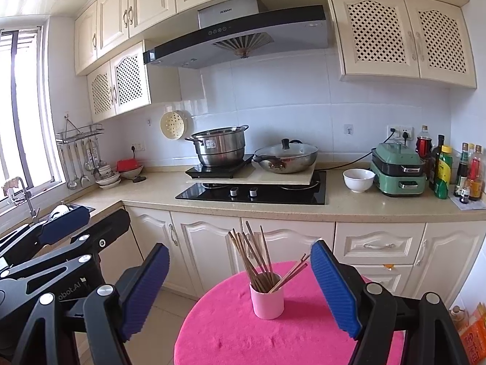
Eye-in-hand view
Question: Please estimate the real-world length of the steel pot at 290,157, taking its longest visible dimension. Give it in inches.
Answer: 11.8 in.

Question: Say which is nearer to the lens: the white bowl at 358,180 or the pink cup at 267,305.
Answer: The pink cup.

